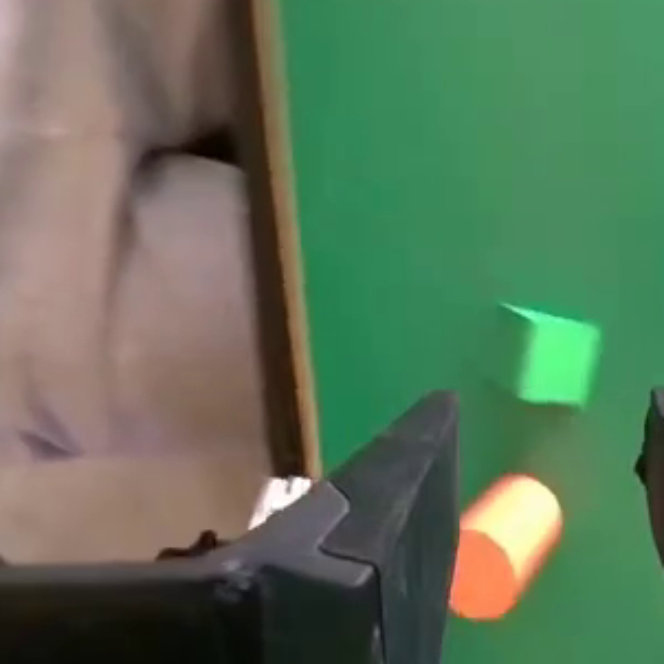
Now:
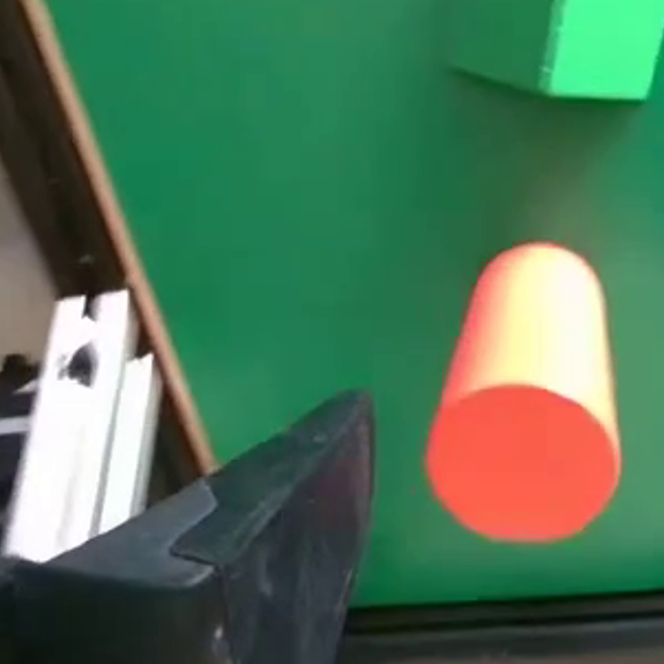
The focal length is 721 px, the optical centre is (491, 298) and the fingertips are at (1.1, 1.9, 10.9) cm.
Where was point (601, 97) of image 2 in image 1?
[552, 403]
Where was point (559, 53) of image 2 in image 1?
[529, 377]
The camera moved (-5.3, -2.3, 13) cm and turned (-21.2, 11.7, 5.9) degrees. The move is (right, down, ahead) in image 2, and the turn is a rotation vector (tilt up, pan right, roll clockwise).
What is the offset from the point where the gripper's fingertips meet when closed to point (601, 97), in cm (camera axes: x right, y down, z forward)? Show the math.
In image 1: (552, 403)
Lens distortion: small
Corrected for the turn = (552, 403) rotated by (21.2, -11.7, -5.9) degrees = (399, 133)
Shift in x = 399 - 601 = -202 px
Pixels from centre = 399 - 491 = -92 px
Depth = (focal length · move right - pixels from centre · move ahead) / shift = (721 · (-5.3) - (-92) · 13) / (-202) = (-3821.3 - (-1196)) / (-202) = -2625.3 / (-202) = 13.0 cm
Right of the camera = (x - centre x) · depth / focal length = (601 - 491) · 13.0 / 721 = 2.0 cm
Down from the camera = (y - centre y) · depth / focal length = (97 - 298) · 13.0 / 721 = -3.6 cm
From the fingertips = (right, down, depth) - fingertips = (2.0, -3.6, 13.0) - (1.1, 1.9, 10.9) = (0.9, -5.5, 2.1) cm
Between the fingers? no
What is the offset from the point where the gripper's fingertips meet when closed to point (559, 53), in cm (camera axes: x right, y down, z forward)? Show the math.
In image 1: (529, 377)
Lens distortion: small
Corrected for the turn = (529, 377) rotated by (21.2, -11.7, -5.9) degrees = (372, 108)
Shift in x = 372 - 559 = -187 px
Pixels from centre = 372 - 491 = -119 px
Depth = (focal length · move right - pixels from centre · move ahead) / shift = (721 · (-5.3) - (-119) · 13) / (-187) = (-3821.3 - (-1547)) / (-187) = -2274.3 / (-187) = 12.2 cm
Right of the camera = (x - centre x) · depth / focal length = (559 - 491) · 12.2 / 721 = 1.2 cm
Down from the camera = (y - centre y) · depth / focal length = (53 - 298) · 12.2 / 721 = -4.1 cm
From the fingertips = (right, down, depth) - fingertips = (1.2, -4.1, 12.2) - (1.1, 1.9, 10.9) = (0.1, -6.0, 1.3) cm
Between the fingers? no
